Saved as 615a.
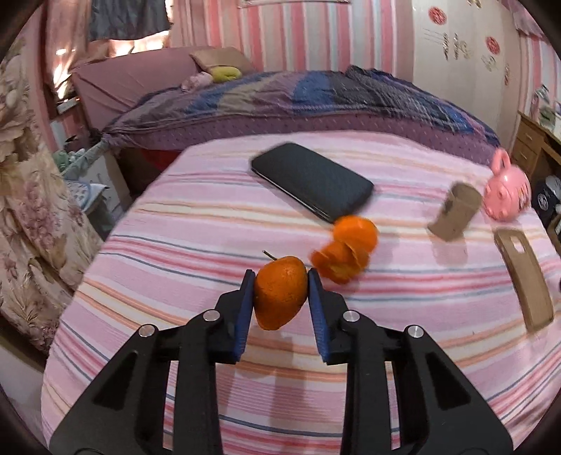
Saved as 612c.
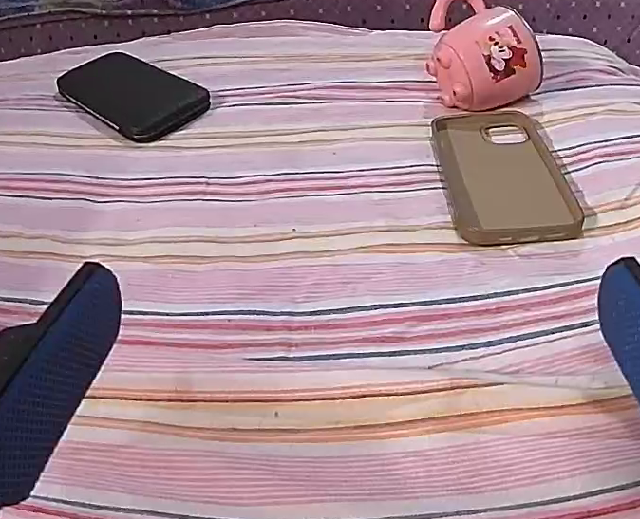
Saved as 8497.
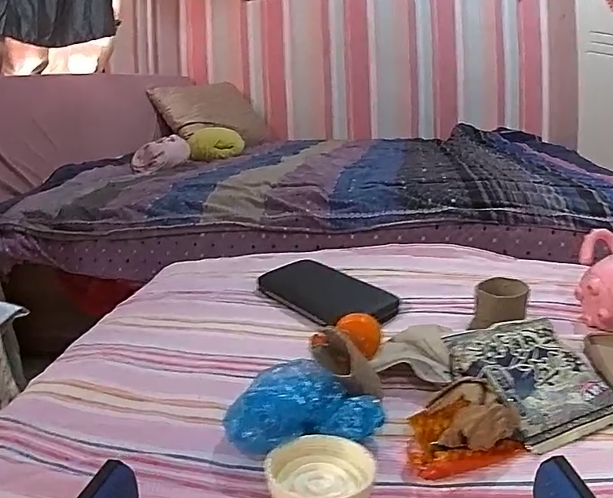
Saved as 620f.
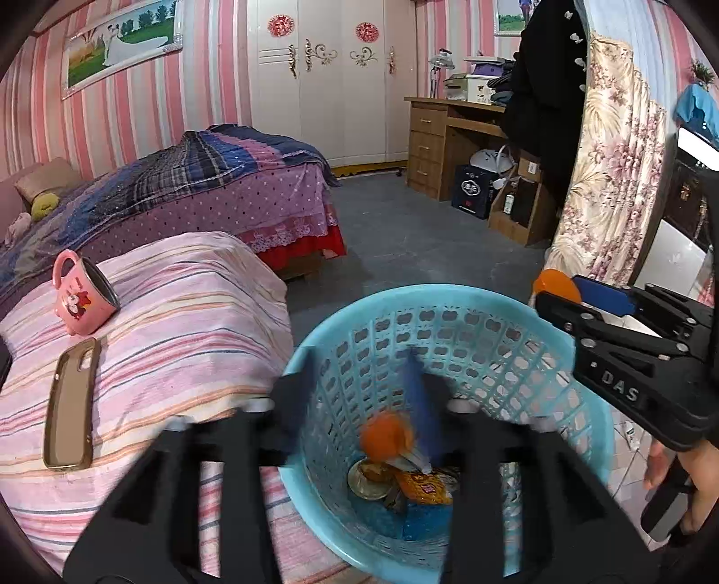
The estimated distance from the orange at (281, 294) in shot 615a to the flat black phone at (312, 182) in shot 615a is 16.4 cm.
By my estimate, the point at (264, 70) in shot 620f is 150.9 cm from the camera.
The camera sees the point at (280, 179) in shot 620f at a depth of 77.4 cm.
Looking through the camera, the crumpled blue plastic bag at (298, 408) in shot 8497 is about 27.7 cm away.
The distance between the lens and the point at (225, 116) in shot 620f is 202.5 cm.
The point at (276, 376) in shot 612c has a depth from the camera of 25.4 cm.
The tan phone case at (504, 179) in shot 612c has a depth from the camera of 36.1 cm.
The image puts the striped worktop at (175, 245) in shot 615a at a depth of 19.8 cm.
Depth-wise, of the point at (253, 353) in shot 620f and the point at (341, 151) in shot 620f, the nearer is the point at (253, 353) in shot 620f.
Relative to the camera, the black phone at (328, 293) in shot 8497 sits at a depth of 49.8 cm.
